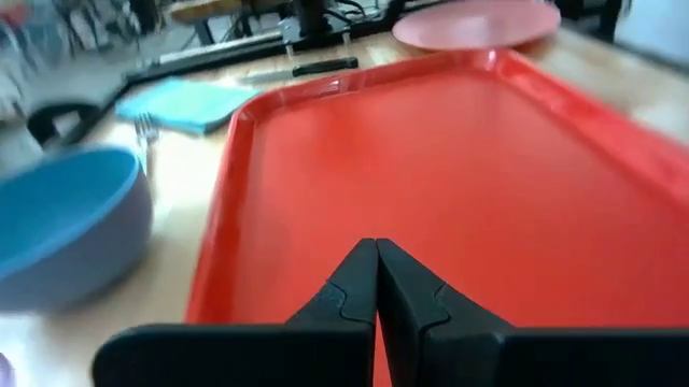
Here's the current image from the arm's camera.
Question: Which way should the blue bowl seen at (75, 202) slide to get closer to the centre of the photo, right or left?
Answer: right

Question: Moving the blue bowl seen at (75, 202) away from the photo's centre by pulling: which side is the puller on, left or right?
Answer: left

